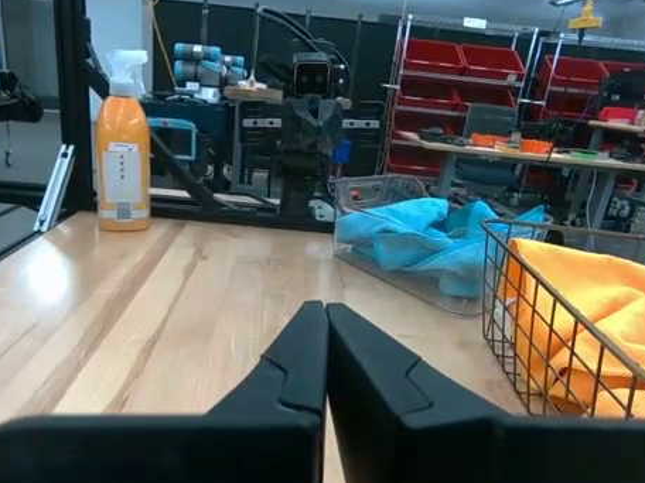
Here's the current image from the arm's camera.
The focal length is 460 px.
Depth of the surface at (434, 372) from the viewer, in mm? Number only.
73
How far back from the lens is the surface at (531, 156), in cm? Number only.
291.8
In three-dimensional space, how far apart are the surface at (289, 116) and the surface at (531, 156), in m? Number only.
2.724
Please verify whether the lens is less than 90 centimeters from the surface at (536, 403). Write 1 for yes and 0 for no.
1
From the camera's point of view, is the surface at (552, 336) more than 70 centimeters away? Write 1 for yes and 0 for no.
0
